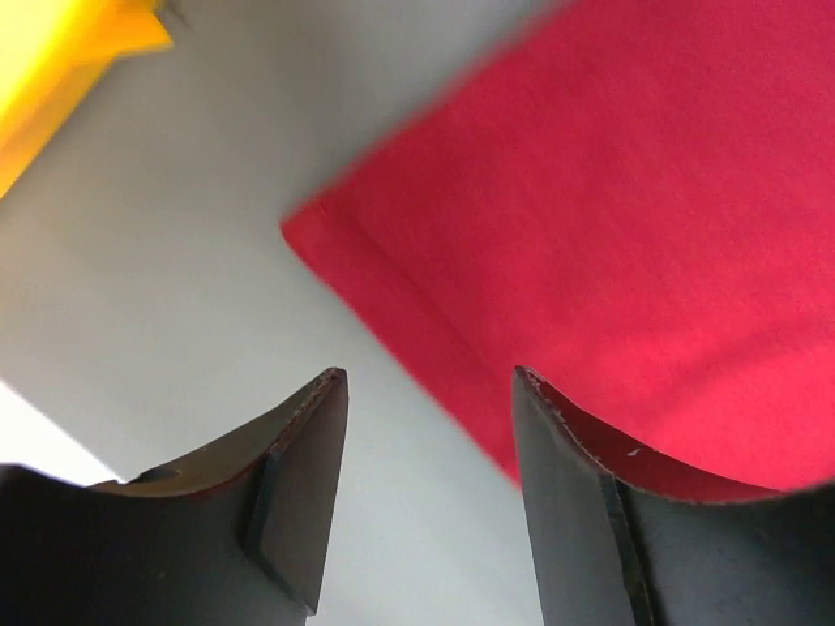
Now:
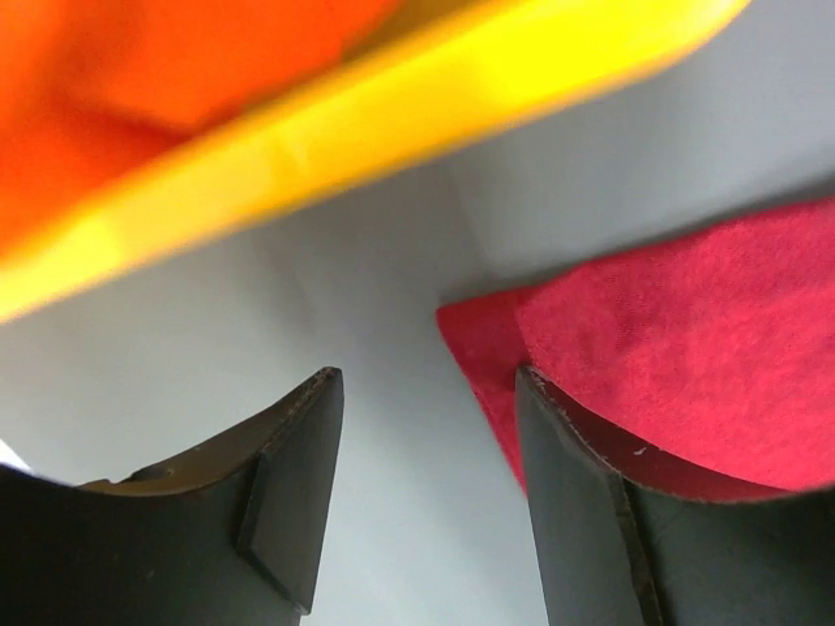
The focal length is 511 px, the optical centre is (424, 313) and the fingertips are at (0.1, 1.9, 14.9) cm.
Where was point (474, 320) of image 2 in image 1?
[317, 226]
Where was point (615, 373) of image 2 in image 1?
[456, 258]
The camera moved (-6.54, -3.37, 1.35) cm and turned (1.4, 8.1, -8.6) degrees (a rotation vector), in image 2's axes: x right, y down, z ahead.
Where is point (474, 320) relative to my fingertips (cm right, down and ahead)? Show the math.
Match in image 1: (317, 226)
Lens distortion: small
With the camera's turn undone = (317, 226) rotated by (-1.4, -8.1, 8.6) degrees = (254, 215)
Parallax in x = 254 - 474 = -220 px
Pixels from centre = 254 - 424 = -170 px
Depth = (focal length * move right - pixels from centre * move ahead) / parallax = (511 * (-6.54) - (-170) * 1.35) / (-220) = (-3341.94 - (-229.5)) / (-220) = -3112.44 / (-220) = 14.1 cm
Right of the camera = (x - centre x) * depth / focal length = (474 - 424) * 14.1 / 511 = 1.4 cm
Down from the camera = (y - centre y) * depth / focal length = (320 - 313) * 14.1 / 511 = 0.2 cm
From the fingertips = (right, down, depth) - fingertips = (1.4, 0.2, 14.1) - (0.1, 1.9, 14.9) = (1.3, -1.7, -0.8) cm
Between the fingers? maybe
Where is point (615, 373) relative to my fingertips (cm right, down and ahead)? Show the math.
Match in image 1: (456, 258)
Lens distortion: small
With the camera's turn undone = (456, 258) rotated by (-1.4, -8.1, 8.6) degrees = (391, 271)
Parallax in x = 391 - 615 = -224 px
Pixels from centre = 391 - 424 = -33 px
Depth = (focal length * move right - pixels from centre * move ahead) / parallax = (511 * (-6.54) - (-33) * 1.35) / (-224) = (-3341.94 - (-44.55)) / (-224) = -3297.39 / (-224) = 14.7 cm
Right of the camera = (x - centre x) * depth / focal length = (615 - 424) * 14.7 / 511 = 5.5 cm
Down from the camera = (y - centre y) * depth / focal length = (373 - 313) * 14.7 / 511 = 1.7 cm
From the fingertips = (right, down, depth) - fingertips = (5.5, 1.7, 14.7) - (0.1, 1.9, 14.9) = (5.4, -0.2, -0.2) cm
Between the fingers? no
